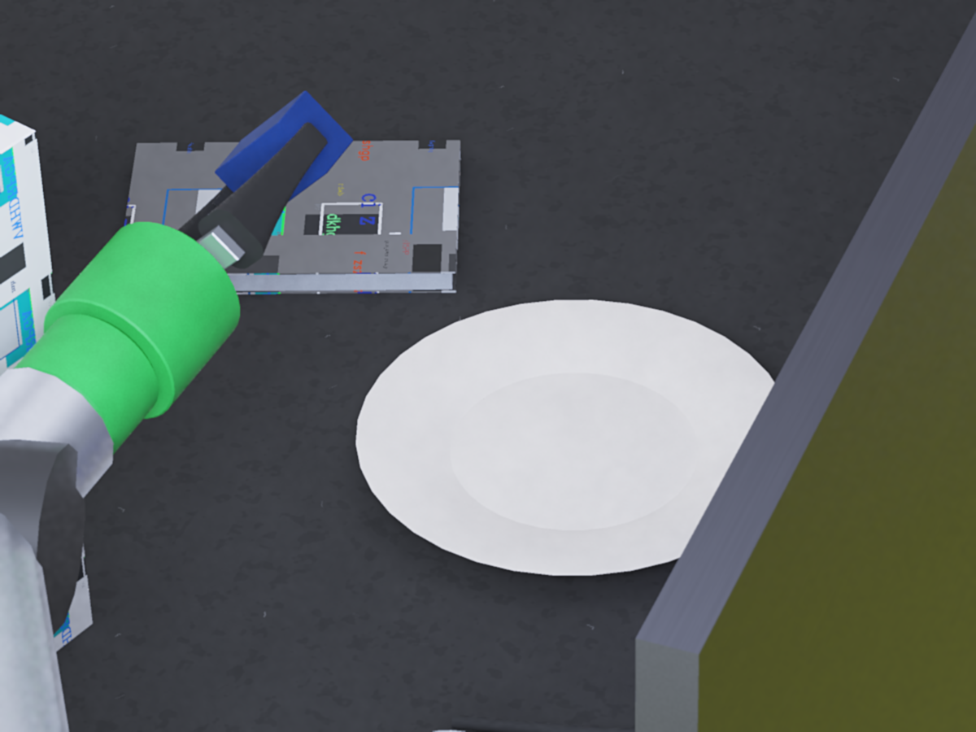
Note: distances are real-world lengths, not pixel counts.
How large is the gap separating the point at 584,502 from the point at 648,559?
6.6 cm

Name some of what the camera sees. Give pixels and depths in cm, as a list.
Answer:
- book (332, 224): 204.6 cm

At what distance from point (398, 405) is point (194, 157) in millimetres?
251

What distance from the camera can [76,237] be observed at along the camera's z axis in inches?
81.31

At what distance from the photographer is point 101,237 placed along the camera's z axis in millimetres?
2064

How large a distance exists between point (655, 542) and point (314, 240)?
1.004ft

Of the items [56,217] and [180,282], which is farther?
[56,217]

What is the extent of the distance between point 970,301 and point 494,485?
520 mm

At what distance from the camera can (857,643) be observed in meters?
1.343

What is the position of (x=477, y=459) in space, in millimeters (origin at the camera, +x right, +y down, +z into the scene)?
(-5, 47, 1901)

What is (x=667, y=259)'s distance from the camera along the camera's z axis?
2037mm

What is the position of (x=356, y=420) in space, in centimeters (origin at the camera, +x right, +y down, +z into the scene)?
(-6.7, 2.8, 193.5)

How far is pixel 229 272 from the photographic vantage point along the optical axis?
2.013m

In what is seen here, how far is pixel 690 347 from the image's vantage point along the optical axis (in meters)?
1.955

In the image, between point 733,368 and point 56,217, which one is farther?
point 56,217

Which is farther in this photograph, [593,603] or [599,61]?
[599,61]

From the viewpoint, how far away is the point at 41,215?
166.4cm

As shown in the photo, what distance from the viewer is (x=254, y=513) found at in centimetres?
187.8
